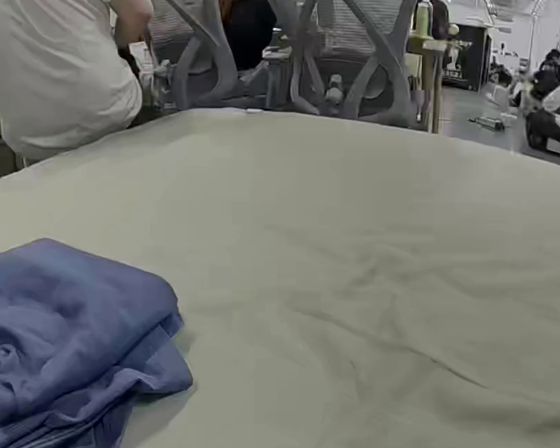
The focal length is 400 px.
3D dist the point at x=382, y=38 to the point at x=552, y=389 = 121.9 cm
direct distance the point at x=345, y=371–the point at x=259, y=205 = 29.6 cm
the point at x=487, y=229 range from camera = 45.5 cm
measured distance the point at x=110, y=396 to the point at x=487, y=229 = 45.0 cm
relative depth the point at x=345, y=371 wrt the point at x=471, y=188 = -34.1 cm
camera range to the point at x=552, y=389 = 22.5 cm
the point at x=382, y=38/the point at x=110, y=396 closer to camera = The point at x=110, y=396
